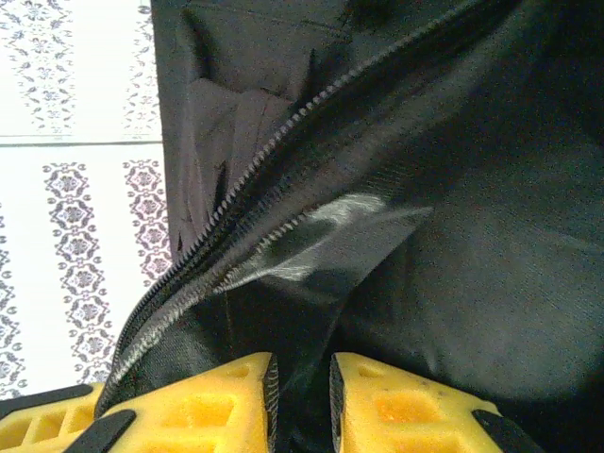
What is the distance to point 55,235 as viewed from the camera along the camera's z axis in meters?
0.66

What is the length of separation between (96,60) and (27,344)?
1.547 ft

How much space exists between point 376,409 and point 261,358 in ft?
0.10

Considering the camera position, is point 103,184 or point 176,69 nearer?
point 176,69

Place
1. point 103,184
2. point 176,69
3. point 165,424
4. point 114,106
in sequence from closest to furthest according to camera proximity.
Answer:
point 165,424, point 176,69, point 114,106, point 103,184

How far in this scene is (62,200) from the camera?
2.200 ft

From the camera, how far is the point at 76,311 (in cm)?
65.3

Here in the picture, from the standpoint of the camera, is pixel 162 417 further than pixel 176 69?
No

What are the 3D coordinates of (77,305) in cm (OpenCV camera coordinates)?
(-40.0, 13.3, 65.5)

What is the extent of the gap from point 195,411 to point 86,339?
703 millimetres

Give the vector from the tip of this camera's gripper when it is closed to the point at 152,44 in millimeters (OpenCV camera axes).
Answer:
(-191, -271, 374)

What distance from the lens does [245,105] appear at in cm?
20.6

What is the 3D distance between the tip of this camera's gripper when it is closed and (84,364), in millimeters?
701

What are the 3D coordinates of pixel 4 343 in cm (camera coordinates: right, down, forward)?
(-48.4, 18.3, 59.6)

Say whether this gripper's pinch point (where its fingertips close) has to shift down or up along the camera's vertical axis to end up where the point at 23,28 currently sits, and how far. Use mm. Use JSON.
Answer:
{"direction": "up", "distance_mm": 256}

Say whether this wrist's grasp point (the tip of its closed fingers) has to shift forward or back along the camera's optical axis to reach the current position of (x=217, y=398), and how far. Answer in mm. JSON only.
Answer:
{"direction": "back", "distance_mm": 23}

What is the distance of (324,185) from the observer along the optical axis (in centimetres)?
7.0

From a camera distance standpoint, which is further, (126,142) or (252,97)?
(126,142)

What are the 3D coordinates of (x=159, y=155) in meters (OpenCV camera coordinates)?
(-0.296, -0.156, 0.764)

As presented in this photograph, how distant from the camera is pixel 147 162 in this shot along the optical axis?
757mm

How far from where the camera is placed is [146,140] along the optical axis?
74.8 centimetres

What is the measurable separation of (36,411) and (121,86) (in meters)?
0.53

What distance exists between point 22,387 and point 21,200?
1.024 ft

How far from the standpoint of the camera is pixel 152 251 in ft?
2.41

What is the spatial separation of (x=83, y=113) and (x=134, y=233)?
0.23 meters

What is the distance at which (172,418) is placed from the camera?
0.07 metres

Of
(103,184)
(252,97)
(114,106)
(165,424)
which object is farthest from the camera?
(103,184)
